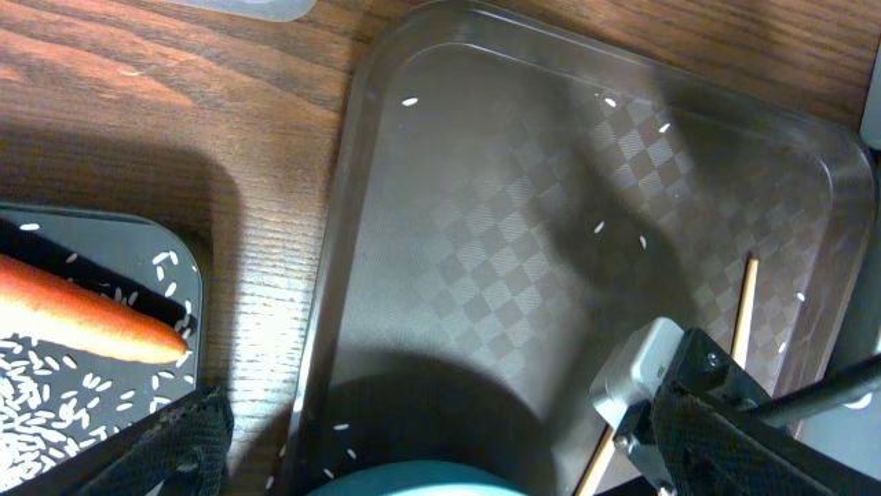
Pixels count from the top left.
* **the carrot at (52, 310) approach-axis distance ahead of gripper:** 7.0cm
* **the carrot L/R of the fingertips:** left
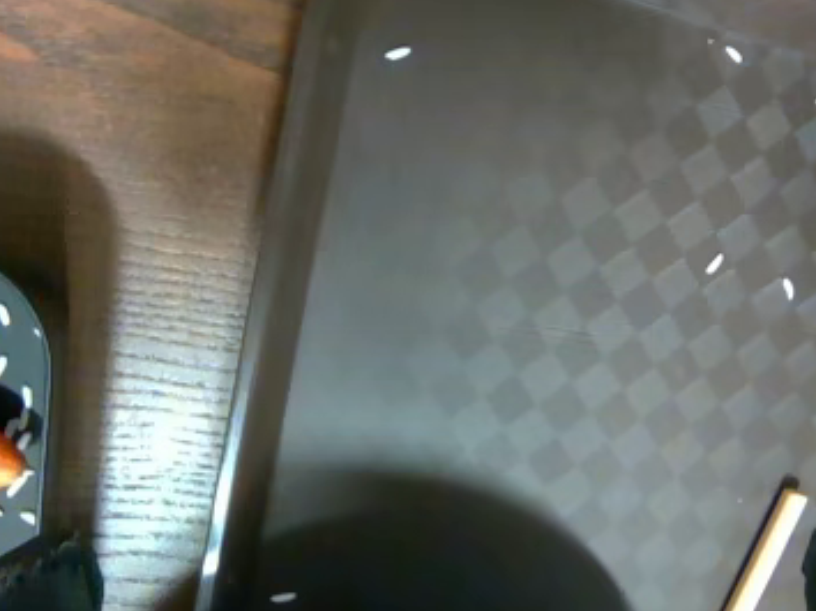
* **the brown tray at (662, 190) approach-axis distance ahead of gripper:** 14.7cm
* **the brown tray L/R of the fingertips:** right
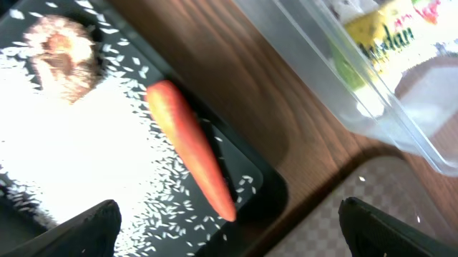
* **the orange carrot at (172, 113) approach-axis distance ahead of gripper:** 9.6cm
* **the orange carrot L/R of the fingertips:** left
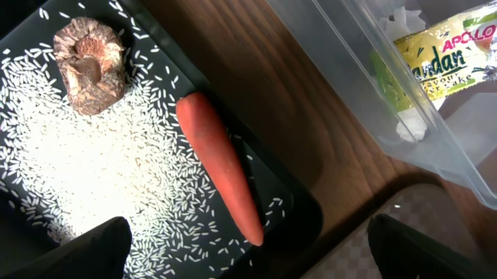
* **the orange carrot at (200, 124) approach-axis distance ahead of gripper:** 9.7cm
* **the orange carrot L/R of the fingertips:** left
